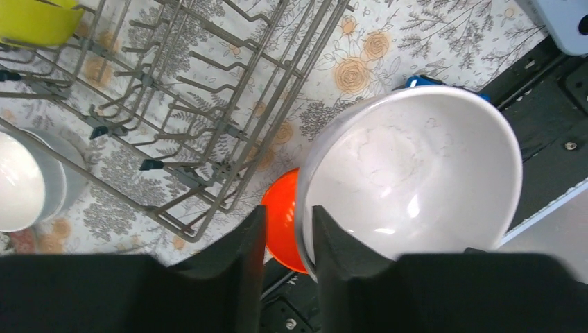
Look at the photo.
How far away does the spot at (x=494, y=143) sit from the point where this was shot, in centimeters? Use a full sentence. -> Along the camera's viewing axis, the spot at (x=494, y=143) is 13.8 centimeters out.
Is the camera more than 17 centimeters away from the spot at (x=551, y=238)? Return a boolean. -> True
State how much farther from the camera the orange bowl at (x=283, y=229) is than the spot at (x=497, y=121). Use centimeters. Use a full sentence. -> The distance from the camera to the orange bowl at (x=283, y=229) exceeds that to the spot at (x=497, y=121) by 19.7 centimeters.
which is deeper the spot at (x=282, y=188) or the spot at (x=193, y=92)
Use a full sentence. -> Seen from the camera, of the spot at (x=282, y=188) and the spot at (x=193, y=92) the further one is the spot at (x=193, y=92).
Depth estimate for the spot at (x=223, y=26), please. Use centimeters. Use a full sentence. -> Looking through the camera, the spot at (x=223, y=26) is about 35.3 centimeters away.
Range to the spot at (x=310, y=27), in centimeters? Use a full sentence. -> The distance from the camera to the spot at (x=310, y=27) is 33.8 centimeters.
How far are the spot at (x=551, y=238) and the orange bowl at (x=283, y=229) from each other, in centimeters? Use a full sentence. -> In the real scene, the spot at (x=551, y=238) and the orange bowl at (x=283, y=229) are separated by 31.7 centimeters, point to point.
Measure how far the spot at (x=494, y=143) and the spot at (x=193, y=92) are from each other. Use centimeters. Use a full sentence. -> The straight-line distance between the spot at (x=494, y=143) and the spot at (x=193, y=92) is 33.5 centimeters.
